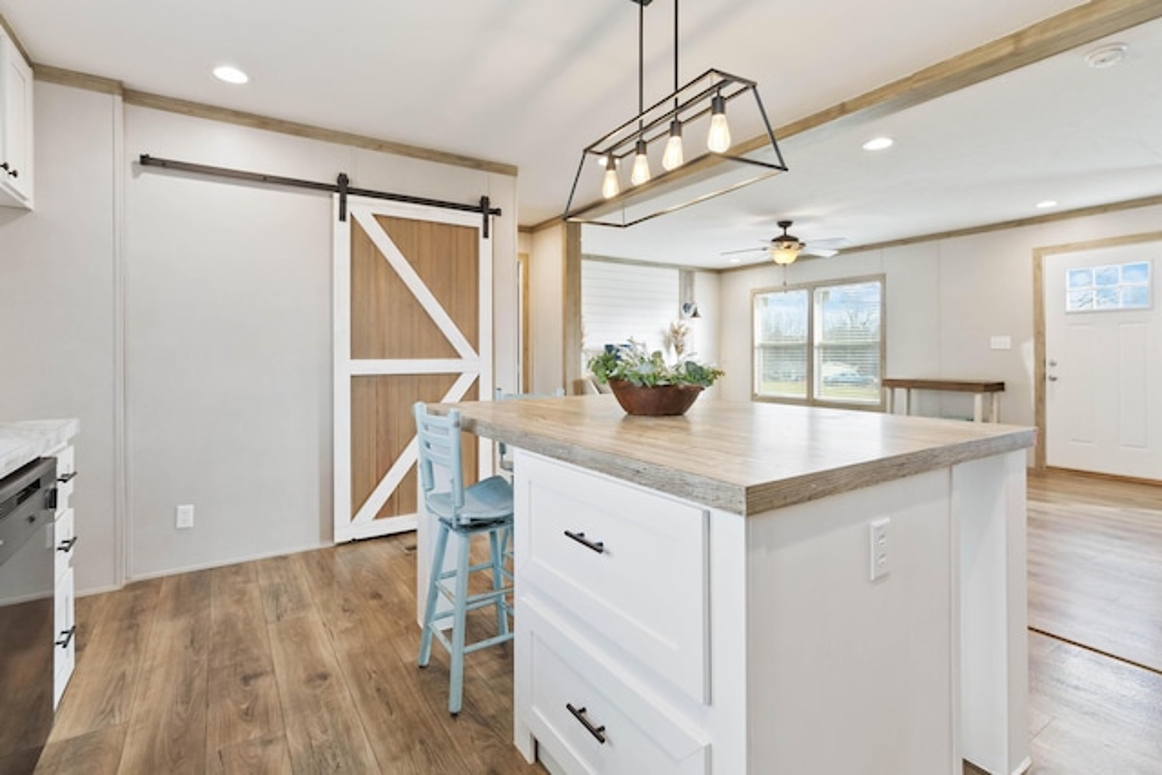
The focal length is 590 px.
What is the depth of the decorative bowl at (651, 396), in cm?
197.4
